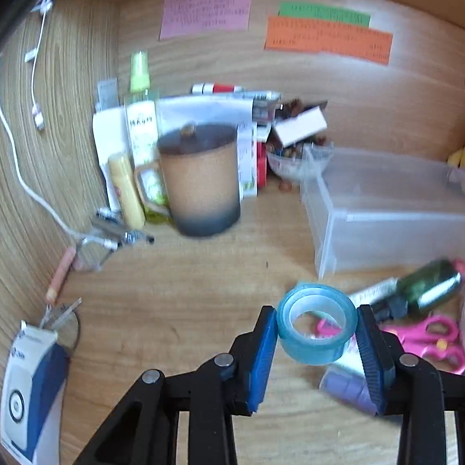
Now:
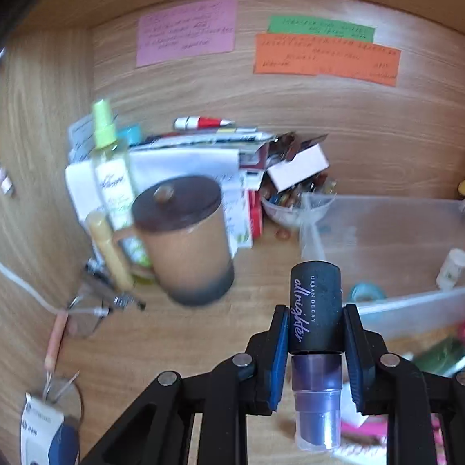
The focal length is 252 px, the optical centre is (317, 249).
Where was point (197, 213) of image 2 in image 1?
[217, 141]
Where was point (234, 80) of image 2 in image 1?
[247, 54]
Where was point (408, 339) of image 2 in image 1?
[399, 270]
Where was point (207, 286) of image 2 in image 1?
[216, 215]
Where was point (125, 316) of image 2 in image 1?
[134, 249]
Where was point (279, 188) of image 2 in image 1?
[283, 144]
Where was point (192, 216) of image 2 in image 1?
[213, 142]
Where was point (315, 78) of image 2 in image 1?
[318, 55]
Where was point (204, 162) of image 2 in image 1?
[223, 111]
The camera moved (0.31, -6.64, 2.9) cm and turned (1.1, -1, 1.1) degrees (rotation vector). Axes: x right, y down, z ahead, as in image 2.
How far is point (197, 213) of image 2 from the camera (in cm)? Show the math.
Same point in image 1: (217, 141)
Lens distortion: too large to triangulate
Estimated depth ≈ 18.3 cm
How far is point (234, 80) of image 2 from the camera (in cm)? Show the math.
Same point in image 1: (247, 54)
Lens distortion: too large to triangulate
Estimated depth ≈ 27.4 cm
